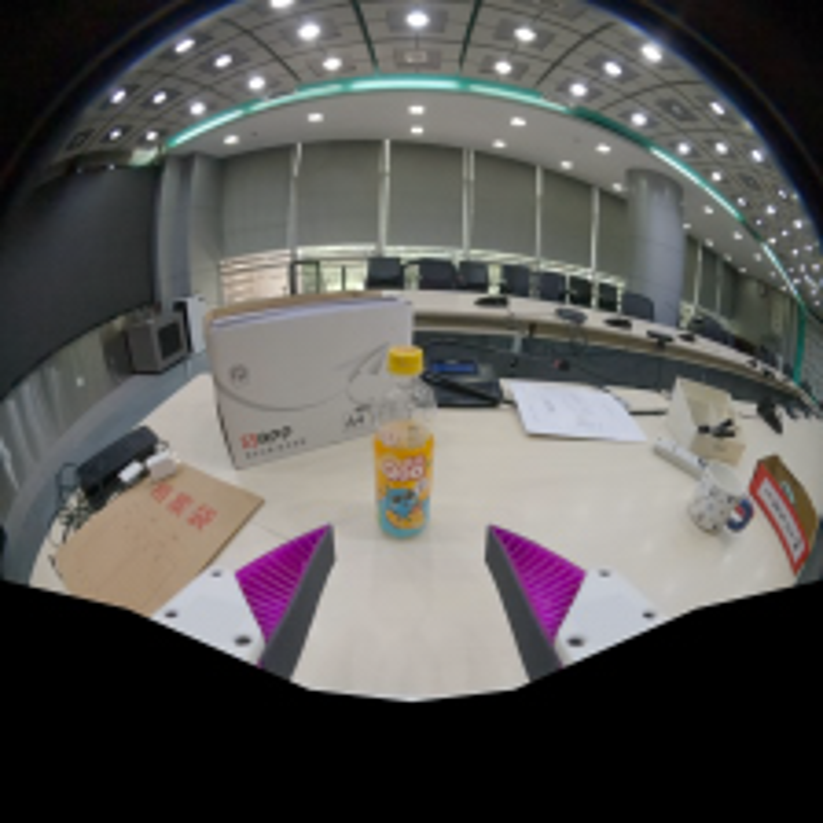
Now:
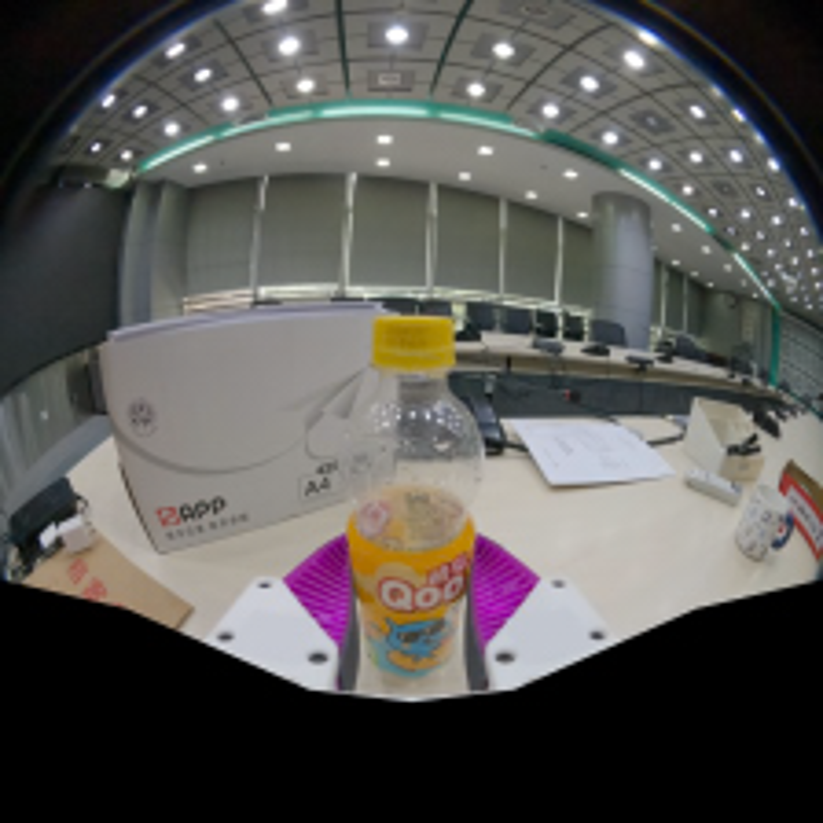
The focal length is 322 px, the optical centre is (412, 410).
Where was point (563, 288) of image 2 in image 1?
[599, 256]
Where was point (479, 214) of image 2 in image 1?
[515, 181]
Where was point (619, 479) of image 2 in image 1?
[588, 436]
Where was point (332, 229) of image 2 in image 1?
[369, 192]
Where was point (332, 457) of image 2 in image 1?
[365, 401]
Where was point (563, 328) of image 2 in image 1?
[597, 296]
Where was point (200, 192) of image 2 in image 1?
[232, 162]
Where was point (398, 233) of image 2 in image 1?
[435, 196]
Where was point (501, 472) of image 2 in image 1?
[492, 419]
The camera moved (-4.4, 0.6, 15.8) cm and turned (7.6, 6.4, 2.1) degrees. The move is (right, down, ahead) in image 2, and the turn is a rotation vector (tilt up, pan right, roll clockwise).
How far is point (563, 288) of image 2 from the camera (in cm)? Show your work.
Same point in image 1: (599, 256)
Lens distortion: too large to triangulate
Depth: about 570.4 cm
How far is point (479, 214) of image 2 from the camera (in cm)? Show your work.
Same point in image 1: (515, 181)
Lens distortion: too large to triangulate
Depth: about 479.4 cm
